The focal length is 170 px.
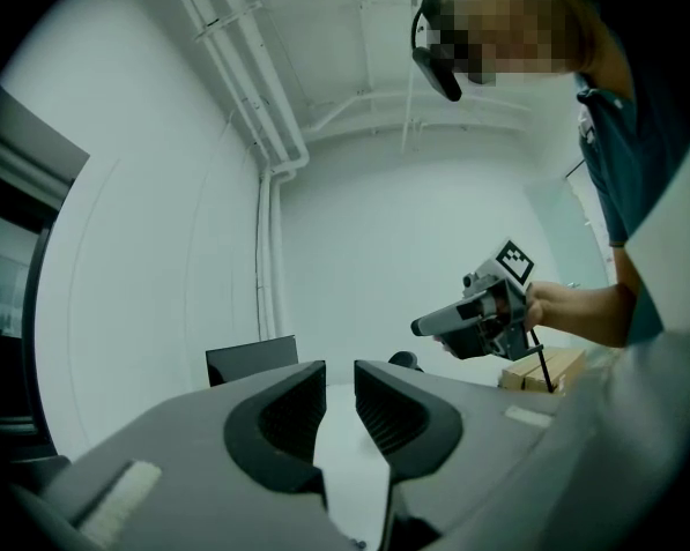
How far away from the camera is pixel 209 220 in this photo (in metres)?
0.794

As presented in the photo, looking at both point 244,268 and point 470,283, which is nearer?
point 470,283

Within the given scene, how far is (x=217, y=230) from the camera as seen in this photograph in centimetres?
85.3

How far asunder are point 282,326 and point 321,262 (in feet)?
2.045

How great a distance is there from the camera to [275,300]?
1.266m

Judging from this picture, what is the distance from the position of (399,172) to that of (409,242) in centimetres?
84.6

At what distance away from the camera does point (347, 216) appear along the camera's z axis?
5.224 ft

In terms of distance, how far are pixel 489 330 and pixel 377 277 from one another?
123.8 cm

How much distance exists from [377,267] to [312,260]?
56.8 centimetres

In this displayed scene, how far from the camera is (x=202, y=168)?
2.412ft

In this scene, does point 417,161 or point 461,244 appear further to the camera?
point 417,161

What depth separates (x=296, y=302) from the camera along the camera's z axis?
1.439 metres

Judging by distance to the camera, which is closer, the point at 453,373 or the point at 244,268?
the point at 244,268

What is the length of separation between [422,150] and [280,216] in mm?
1844

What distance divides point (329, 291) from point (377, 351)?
0.629 m

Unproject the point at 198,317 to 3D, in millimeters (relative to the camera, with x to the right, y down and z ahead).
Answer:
(-654, 182, 628)

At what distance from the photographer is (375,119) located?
1626 millimetres

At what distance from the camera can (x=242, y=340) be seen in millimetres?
890

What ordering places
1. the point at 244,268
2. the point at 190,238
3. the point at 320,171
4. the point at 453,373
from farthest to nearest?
the point at 320,171, the point at 453,373, the point at 244,268, the point at 190,238

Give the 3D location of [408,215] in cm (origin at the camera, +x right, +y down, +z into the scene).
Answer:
(60.1, -57.4, 154.9)

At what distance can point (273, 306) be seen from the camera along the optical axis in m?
1.245

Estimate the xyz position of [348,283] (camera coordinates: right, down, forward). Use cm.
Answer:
(2.9, 6.8, 144.7)

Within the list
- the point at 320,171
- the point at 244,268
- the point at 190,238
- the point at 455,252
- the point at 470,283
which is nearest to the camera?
the point at 470,283
